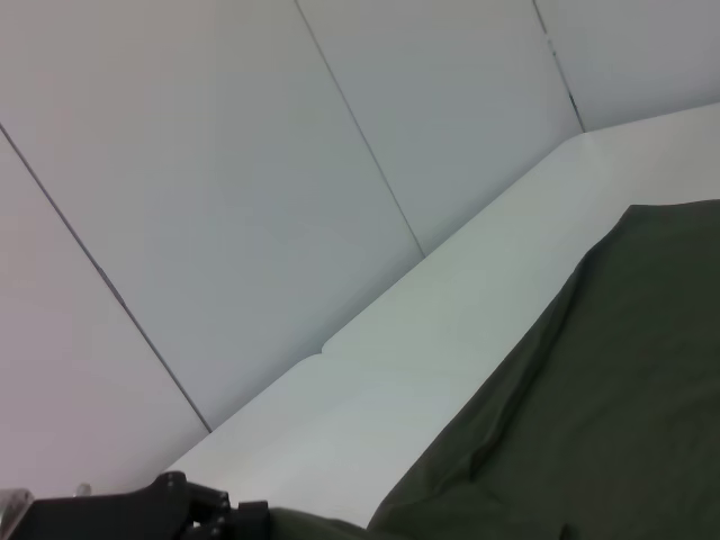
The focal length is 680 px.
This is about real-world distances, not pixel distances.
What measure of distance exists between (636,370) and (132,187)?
551mm

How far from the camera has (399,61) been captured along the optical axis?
3.127 feet

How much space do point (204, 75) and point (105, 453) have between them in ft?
1.452

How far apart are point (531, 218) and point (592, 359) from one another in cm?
38.1

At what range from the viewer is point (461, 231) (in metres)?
0.995

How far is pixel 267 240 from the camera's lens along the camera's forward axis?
0.853 m

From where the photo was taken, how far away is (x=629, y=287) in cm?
61.2

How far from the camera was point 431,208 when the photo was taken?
3.277 feet

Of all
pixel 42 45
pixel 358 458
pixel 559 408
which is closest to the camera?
pixel 559 408

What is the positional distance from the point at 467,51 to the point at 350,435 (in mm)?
638

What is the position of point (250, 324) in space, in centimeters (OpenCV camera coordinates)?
(-14.4, 6.4, 84.6)

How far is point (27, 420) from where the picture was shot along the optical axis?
71.2 cm

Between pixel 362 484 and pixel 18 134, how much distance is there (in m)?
0.492

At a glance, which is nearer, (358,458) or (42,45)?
(358,458)

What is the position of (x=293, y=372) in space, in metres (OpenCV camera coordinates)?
(-0.090, 0.123, 0.843)

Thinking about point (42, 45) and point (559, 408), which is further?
point (42, 45)

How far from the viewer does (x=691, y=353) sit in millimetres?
490

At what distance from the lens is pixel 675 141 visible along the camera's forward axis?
0.887 metres

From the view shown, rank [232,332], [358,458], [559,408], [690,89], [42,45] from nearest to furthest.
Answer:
[559,408] < [358,458] < [42,45] < [232,332] < [690,89]

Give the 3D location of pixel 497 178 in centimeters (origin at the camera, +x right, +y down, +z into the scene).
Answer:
(20.6, -14.9, 106.8)

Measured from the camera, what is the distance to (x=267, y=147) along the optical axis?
2.781 ft

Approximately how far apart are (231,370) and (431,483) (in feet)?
1.334

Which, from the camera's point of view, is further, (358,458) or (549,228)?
(549,228)
